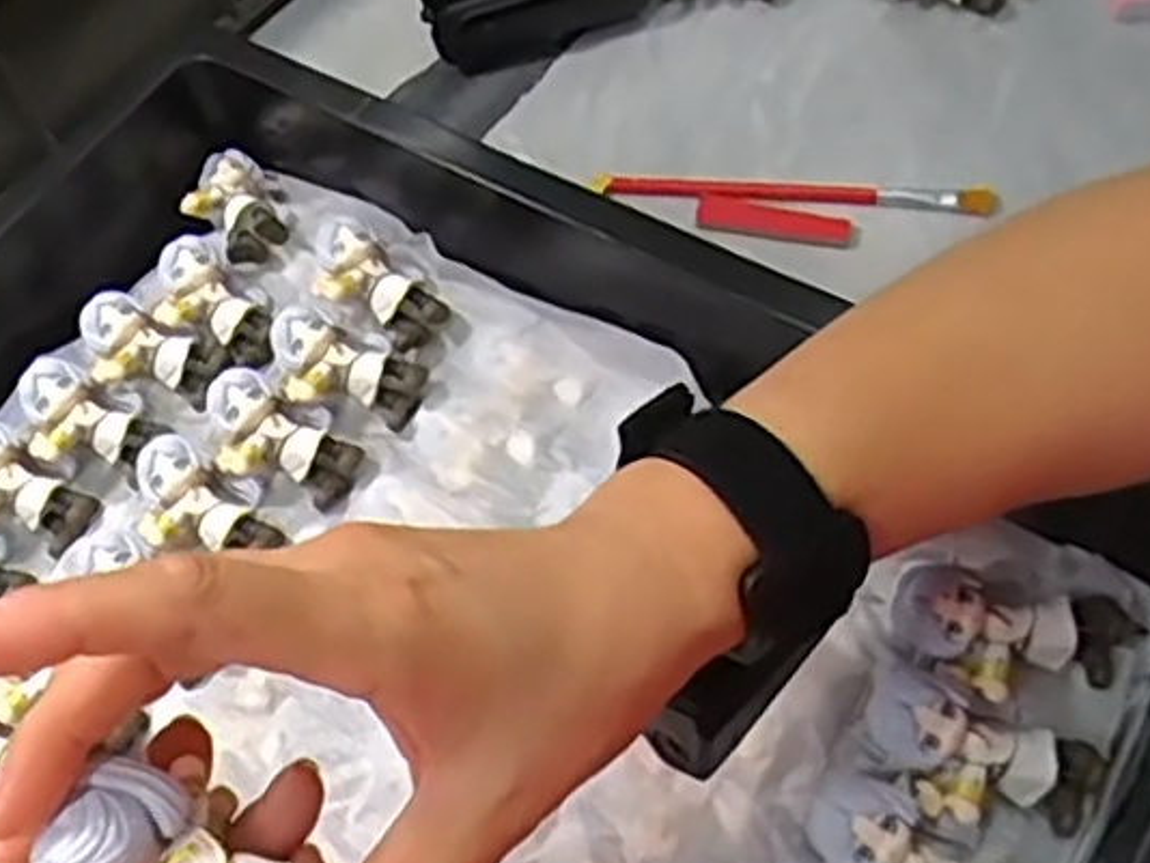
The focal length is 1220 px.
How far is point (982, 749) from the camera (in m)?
0.34
